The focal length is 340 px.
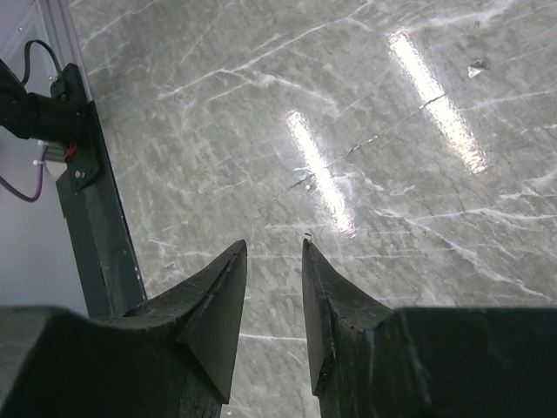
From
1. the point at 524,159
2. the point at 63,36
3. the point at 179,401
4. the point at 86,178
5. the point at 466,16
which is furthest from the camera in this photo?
the point at 63,36

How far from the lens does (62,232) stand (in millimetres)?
524

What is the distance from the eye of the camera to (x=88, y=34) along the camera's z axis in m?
0.523

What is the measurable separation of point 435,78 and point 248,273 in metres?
0.242

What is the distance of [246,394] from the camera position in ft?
1.116

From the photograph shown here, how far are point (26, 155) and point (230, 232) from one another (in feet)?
1.573

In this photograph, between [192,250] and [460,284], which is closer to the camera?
[460,284]

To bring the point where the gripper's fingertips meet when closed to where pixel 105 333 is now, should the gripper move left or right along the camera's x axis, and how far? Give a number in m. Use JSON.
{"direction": "left", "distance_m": 0.017}

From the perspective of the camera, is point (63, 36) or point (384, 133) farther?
point (63, 36)

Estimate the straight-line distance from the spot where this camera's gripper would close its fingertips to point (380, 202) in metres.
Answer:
0.160

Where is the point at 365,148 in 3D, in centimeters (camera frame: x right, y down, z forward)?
(6.9, -5.0, 29.2)

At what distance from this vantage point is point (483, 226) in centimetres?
24.6

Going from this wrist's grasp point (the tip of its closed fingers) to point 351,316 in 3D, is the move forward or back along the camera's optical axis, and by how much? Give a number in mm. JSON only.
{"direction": "back", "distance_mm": 78}

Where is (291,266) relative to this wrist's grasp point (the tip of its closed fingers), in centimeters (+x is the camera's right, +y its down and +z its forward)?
(1.2, 3.7, 17.3)

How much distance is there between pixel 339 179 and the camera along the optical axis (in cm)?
30.3

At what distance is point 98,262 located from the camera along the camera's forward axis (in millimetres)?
468

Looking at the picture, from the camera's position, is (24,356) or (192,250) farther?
(192,250)

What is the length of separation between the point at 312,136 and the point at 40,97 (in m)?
0.388

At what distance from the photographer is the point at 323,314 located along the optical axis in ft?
0.255

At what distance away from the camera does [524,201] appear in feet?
0.766

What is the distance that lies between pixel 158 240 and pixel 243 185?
14.1 cm

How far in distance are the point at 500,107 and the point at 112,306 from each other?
18.85 inches

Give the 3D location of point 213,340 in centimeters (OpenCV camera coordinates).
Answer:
(-1.9, 3.5, 9.0)

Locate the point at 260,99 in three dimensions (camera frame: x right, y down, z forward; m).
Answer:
(-0.025, -0.110, 0.350)

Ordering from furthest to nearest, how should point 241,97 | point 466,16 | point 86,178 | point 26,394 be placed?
1. point 86,178
2. point 241,97
3. point 466,16
4. point 26,394

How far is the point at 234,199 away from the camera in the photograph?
360 mm
